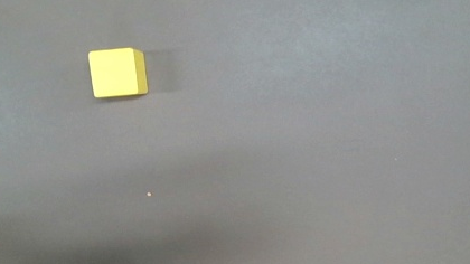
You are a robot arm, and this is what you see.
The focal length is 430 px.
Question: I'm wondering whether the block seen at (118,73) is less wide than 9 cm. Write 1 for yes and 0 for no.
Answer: 1

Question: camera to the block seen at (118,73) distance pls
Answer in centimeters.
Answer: 47.2 cm

